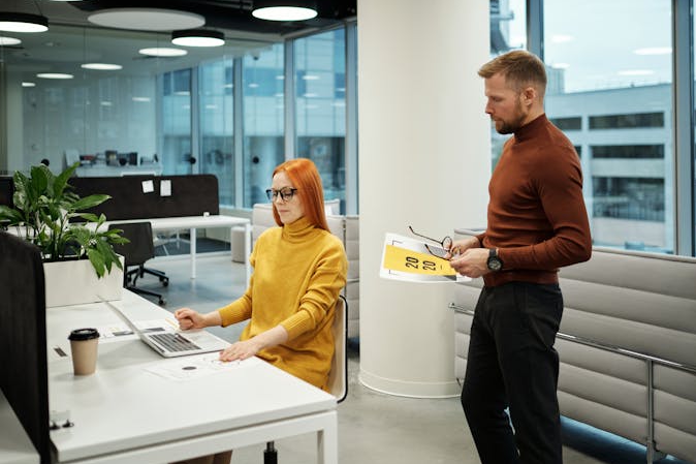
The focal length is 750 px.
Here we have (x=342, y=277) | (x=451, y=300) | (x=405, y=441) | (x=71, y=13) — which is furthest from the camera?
(x=71, y=13)

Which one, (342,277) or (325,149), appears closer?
(342,277)

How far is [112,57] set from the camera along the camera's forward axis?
9347 mm

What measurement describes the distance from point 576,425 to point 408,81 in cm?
195

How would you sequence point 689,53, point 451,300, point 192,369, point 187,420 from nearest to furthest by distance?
point 187,420 → point 192,369 → point 451,300 → point 689,53

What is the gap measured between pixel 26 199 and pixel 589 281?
2274 mm

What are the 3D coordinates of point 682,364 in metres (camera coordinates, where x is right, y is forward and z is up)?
(1.21, 2.74, -0.48)

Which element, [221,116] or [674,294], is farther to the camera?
[221,116]

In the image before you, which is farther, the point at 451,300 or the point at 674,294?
the point at 451,300

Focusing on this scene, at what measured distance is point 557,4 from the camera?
611 centimetres

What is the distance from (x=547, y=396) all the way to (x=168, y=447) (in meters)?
1.17

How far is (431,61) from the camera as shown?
403cm

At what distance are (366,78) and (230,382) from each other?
2694mm

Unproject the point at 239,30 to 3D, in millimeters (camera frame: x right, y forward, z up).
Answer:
(-1371, 9418, 2535)

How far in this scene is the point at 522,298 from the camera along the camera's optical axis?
7.29 feet

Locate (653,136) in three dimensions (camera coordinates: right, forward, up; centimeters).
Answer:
(217, 538, 68)

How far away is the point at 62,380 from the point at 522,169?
1.38 metres

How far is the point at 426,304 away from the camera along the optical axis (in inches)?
161

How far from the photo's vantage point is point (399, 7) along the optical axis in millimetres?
4047

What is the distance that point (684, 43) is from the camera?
16.9 ft

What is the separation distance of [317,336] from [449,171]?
6.07ft

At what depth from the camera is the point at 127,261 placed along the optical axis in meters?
6.23

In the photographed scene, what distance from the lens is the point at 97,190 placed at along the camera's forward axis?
271 inches
